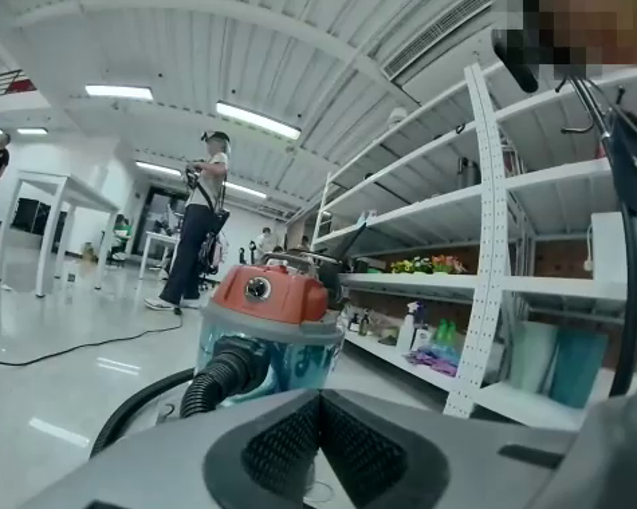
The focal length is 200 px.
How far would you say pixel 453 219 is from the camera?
1.090 meters

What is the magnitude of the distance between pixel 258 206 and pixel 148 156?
3.326 meters

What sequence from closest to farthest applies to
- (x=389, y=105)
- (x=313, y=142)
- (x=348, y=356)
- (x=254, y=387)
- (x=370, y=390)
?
1. (x=254, y=387)
2. (x=370, y=390)
3. (x=348, y=356)
4. (x=389, y=105)
5. (x=313, y=142)

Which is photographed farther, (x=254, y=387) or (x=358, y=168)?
(x=358, y=168)

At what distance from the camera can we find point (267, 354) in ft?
0.930

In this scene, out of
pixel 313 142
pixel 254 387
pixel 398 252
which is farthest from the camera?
pixel 313 142

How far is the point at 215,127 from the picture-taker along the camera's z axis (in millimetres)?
3253

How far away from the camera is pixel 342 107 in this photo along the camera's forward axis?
2.609 m

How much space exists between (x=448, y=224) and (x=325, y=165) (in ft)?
10.743

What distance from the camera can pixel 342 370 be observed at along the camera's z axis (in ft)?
3.475

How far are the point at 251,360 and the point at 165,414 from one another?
275 millimetres

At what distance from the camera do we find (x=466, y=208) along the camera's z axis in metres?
0.938

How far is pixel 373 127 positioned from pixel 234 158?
311.2cm

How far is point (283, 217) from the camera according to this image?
239.71 inches

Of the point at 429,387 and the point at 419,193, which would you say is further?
the point at 419,193

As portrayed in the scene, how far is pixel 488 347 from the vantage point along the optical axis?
56.0 centimetres

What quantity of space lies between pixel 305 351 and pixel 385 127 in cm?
336.3

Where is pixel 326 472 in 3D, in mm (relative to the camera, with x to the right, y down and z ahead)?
(20, 484, 297)

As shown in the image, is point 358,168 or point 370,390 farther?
point 358,168

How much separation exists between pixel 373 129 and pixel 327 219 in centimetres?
160.1

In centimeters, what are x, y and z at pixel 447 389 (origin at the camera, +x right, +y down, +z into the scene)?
(53.0, 52.6, 62.3)

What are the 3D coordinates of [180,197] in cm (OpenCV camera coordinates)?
(-408.2, -182.5, 539.3)

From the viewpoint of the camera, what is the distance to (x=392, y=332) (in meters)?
1.266
